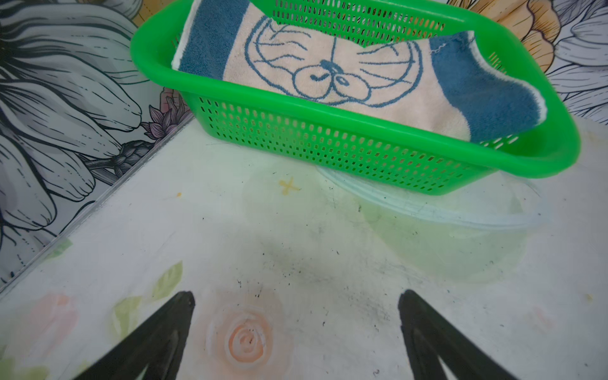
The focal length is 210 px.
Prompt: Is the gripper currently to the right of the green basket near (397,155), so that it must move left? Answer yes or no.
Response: no

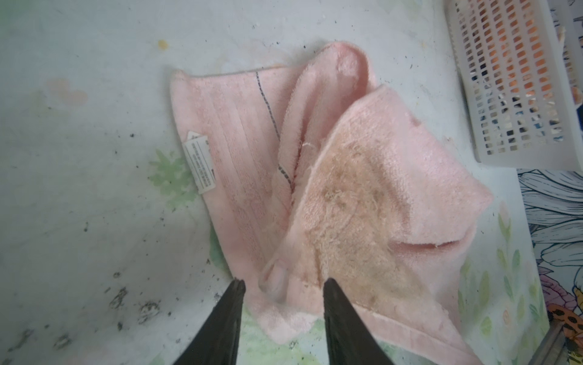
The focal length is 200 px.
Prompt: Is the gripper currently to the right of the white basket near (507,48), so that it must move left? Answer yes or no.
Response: no

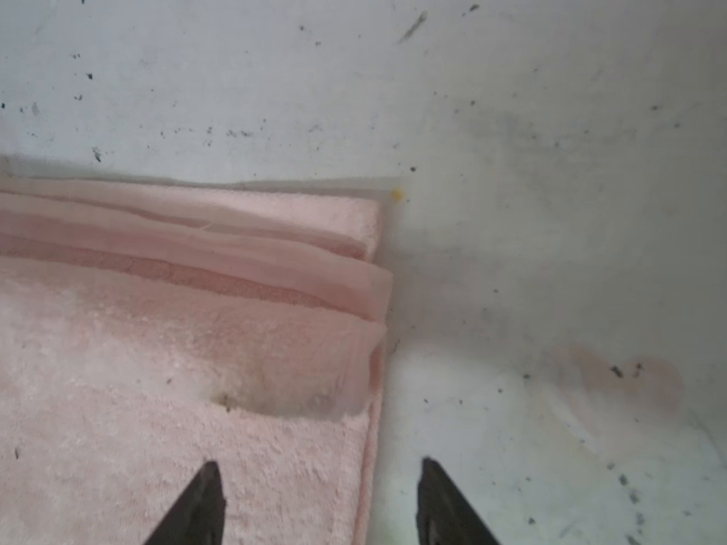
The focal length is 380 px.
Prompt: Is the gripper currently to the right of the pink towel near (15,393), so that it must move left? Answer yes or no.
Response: yes

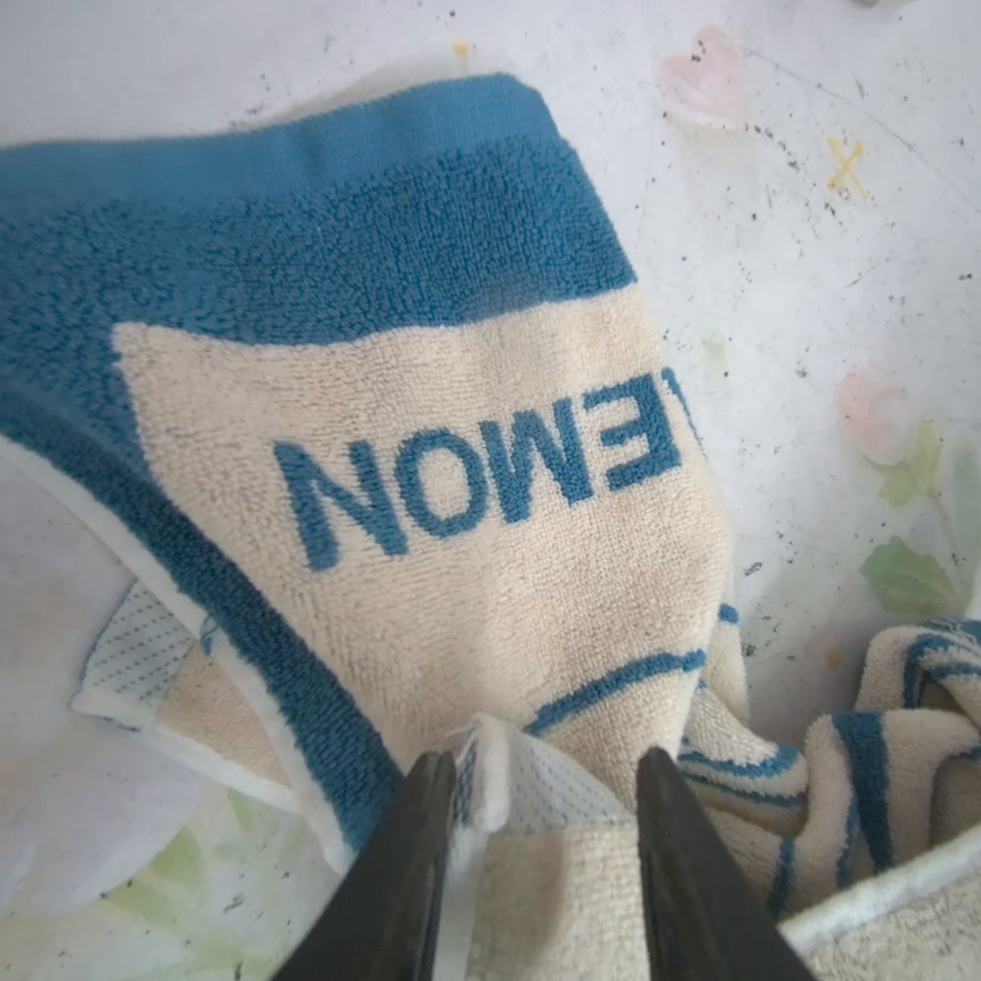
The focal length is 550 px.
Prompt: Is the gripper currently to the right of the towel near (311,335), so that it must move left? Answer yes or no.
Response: yes

